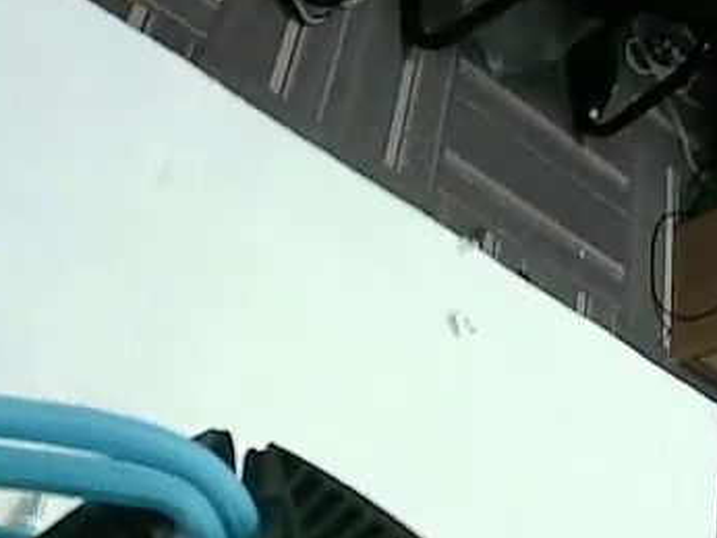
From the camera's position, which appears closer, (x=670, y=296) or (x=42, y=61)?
(x=42, y=61)

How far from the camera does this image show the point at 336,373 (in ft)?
1.512

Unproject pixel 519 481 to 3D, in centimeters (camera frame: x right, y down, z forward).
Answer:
(8.7, 11.5, 50.4)

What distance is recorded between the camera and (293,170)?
0.500m

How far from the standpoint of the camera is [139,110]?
454mm

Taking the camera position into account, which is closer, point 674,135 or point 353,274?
point 353,274

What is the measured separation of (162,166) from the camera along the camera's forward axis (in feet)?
1.472

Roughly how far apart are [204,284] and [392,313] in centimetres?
11.4

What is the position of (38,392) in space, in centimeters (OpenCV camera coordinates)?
(-12.8, 4.9, 36.4)

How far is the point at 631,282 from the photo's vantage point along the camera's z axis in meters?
1.981

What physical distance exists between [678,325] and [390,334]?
5.263ft

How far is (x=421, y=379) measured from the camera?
1.619ft

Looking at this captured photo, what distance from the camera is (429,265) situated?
0.534 m

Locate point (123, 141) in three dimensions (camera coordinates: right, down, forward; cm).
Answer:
(-11.1, -6.0, 44.1)

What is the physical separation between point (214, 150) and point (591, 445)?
277 millimetres

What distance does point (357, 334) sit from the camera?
0.482 m

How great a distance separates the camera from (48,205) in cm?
40.1

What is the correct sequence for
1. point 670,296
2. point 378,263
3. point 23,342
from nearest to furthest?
point 23,342
point 378,263
point 670,296

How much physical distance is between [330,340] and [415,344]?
5.6cm

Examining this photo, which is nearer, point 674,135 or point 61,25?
point 61,25

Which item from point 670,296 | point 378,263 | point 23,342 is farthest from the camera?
point 670,296

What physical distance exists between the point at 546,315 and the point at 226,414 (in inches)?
9.51

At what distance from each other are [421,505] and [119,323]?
0.174 m
